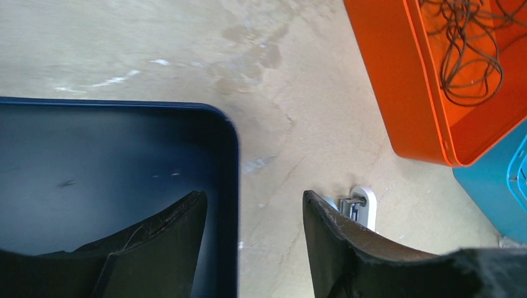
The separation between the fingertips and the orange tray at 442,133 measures 0.162 m.
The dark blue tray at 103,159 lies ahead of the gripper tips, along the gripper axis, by 0.027 m.
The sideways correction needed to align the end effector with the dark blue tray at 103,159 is 0.096 m left.
